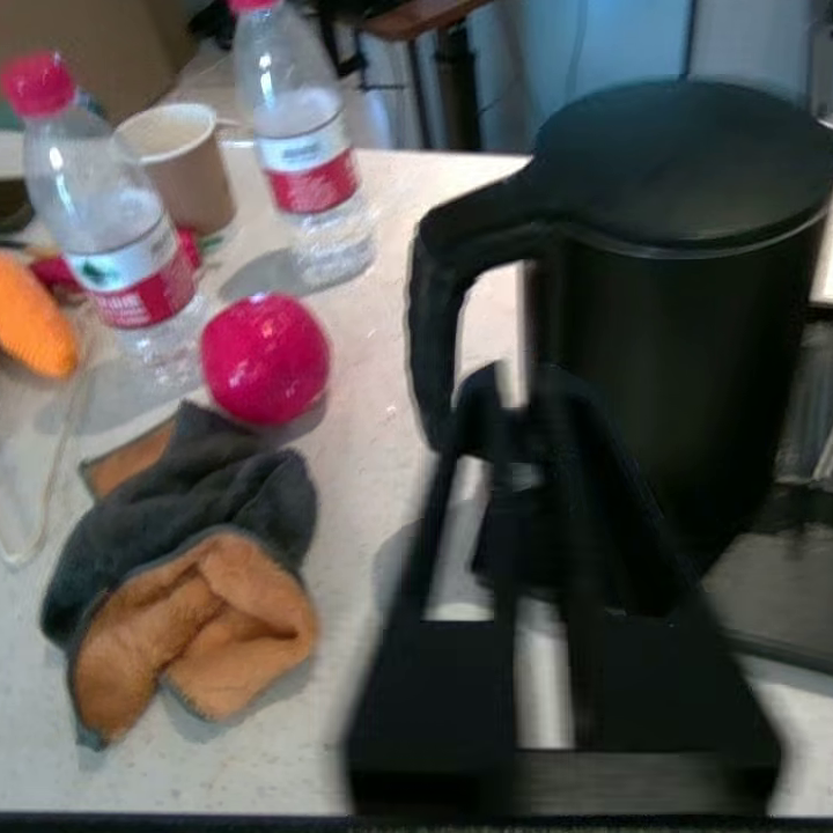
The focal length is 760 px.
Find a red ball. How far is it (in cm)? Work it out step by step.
Position in the image: (264, 343)
Edge pixels: (237, 302), (295, 417)
Span in pixels = sqrt((295 - 237)^2 + (417 - 302)^2) = 129 px
Physical span ≈ 7.5 cm
Depth = focal length * physical span / span in pixels = 760 * 7.5 / 129 = 44.2 cm
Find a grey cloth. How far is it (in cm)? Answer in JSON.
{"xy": [222, 481], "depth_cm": 42.0}
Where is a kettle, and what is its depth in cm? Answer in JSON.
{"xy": [660, 212], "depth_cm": 26.9}
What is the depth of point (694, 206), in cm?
26.9
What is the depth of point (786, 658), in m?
0.351
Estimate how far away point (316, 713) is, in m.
0.364
